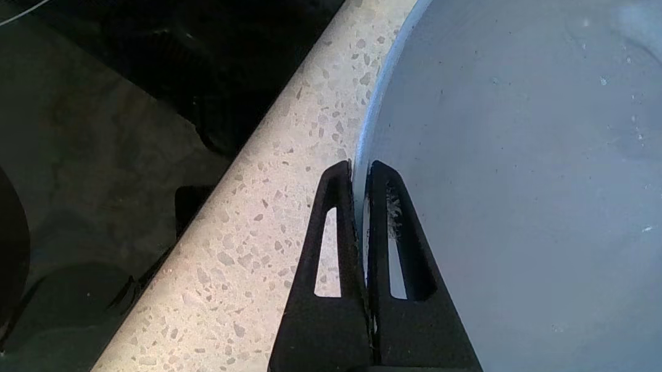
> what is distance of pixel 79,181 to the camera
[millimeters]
142 millimeters
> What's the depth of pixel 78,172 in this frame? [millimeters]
142 millimeters
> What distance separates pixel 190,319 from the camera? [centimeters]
13.9 centimeters
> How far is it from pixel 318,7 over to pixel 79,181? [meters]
0.106 meters
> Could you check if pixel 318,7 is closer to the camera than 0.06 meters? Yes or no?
no
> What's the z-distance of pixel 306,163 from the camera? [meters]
0.141 meters
